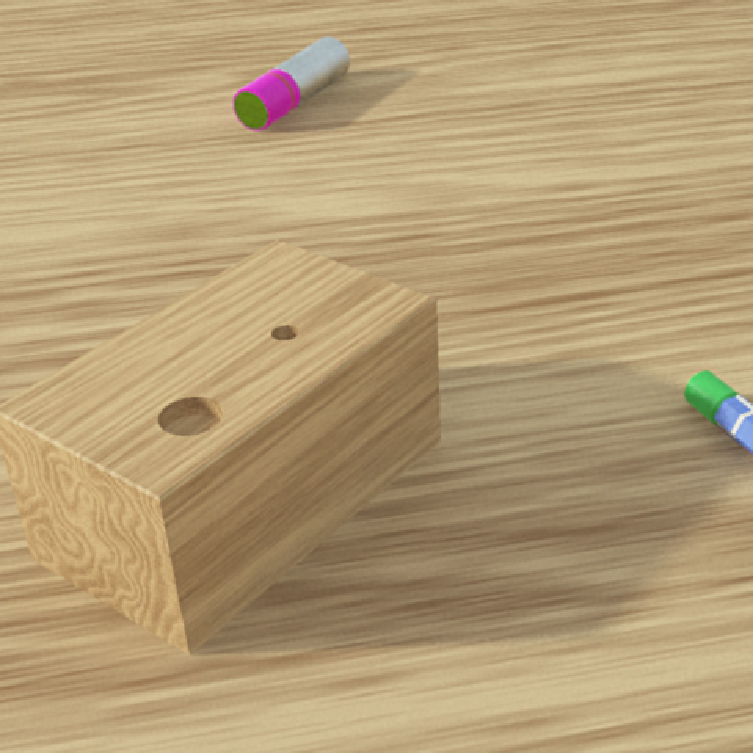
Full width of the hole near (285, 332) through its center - 0.6 centimetres
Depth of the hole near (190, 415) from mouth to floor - 0.4 centimetres
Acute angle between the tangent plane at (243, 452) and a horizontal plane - 90 degrees
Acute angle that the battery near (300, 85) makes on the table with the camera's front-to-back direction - 32 degrees
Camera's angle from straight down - 55 degrees
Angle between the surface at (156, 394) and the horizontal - 0 degrees
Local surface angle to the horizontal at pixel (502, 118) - 0 degrees
